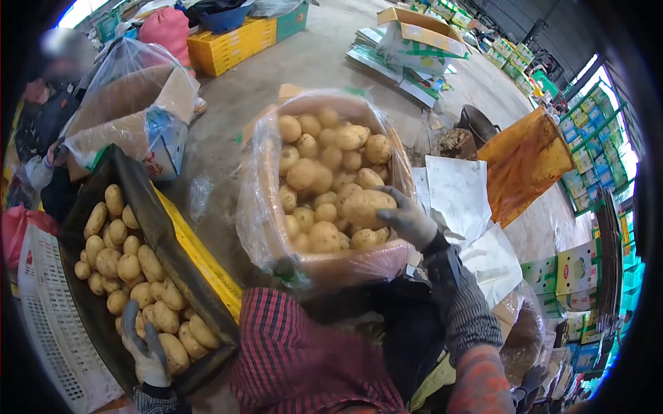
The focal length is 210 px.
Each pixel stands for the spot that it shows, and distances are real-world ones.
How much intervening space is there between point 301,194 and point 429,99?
1.287m

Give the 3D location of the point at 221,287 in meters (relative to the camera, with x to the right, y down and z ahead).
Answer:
(-0.275, 0.203, 0.482)

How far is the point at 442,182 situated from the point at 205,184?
96.0 cm

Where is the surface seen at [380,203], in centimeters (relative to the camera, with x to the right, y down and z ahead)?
(9.3, -1.1, 35.8)

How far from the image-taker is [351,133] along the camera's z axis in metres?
0.558

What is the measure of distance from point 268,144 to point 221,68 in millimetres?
980

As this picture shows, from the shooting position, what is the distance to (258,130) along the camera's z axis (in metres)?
0.500

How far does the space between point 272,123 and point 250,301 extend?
1.434 feet

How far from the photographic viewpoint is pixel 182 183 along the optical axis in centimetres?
77.2

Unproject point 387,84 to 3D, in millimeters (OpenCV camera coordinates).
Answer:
(415, -848, 1217)

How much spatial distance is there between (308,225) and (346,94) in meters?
0.426

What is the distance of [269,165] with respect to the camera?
1.583 feet

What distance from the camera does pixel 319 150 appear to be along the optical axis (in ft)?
2.155

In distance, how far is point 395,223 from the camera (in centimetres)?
35.7

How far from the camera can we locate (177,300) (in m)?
0.319

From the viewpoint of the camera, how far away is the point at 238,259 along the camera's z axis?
0.757 metres

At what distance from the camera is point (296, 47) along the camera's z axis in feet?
3.933

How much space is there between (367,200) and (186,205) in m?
0.782
